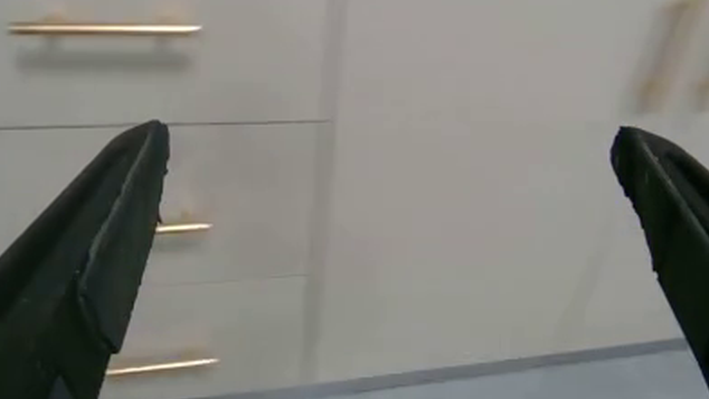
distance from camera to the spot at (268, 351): 81.0 centimeters
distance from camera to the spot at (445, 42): 57.3 centimeters
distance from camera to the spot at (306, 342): 82.1 centimeters
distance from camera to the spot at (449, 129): 64.6 centimeters
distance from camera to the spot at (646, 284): 95.0 centimeters
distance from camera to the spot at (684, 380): 104.2 centimeters
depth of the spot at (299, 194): 65.3 centimeters
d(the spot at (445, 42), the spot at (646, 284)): 60.5 centimeters
